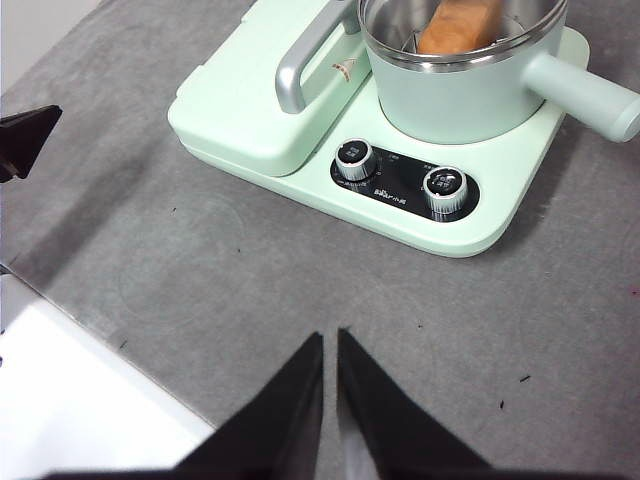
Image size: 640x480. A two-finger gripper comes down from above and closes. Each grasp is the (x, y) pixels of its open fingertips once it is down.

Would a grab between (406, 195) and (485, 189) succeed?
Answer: Yes

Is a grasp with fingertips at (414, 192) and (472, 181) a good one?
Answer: Yes

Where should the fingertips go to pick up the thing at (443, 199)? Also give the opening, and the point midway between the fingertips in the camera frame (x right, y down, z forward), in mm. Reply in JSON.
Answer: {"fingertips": [[410, 197], [480, 191]], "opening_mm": 54, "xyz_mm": [93, -35, 360]}

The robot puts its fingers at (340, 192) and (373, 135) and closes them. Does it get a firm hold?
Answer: No

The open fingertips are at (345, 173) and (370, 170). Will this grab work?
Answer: No

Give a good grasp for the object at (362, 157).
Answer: [[347, 134], [365, 196]]

